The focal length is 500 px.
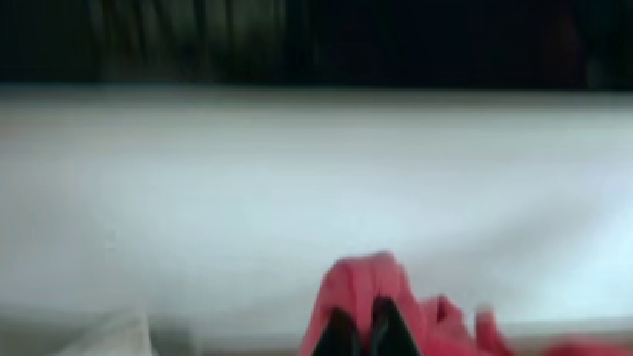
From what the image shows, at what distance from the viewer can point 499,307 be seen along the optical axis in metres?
0.729

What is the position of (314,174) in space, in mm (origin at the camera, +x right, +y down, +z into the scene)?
(0, -4, 567)

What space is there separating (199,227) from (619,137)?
50.5cm

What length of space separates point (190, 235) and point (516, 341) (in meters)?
0.510

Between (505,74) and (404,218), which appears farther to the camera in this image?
(404,218)

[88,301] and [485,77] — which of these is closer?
[485,77]

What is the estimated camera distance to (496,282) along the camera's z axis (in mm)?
695

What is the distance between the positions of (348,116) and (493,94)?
0.541 ft

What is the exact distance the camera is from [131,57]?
0.516 metres

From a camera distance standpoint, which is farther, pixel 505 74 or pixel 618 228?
pixel 618 228

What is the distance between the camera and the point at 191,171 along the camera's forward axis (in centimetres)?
55.8

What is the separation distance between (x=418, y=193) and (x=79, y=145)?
1.207 feet

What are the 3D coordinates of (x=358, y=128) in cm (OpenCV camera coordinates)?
(4.5, -5.3, 53.1)

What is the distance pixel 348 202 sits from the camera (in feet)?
1.946

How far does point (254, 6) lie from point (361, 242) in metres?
0.311

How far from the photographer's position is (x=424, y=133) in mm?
536

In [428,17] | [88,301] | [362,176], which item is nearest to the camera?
[428,17]

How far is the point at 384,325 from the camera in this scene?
80 mm

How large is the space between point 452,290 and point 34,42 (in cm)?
58.0

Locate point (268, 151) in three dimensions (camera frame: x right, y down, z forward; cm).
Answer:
(-5.0, -2.9, 54.5)

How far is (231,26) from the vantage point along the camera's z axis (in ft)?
1.638

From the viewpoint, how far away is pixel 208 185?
0.571m

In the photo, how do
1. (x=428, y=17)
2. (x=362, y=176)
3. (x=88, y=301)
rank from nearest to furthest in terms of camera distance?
(x=428, y=17)
(x=362, y=176)
(x=88, y=301)
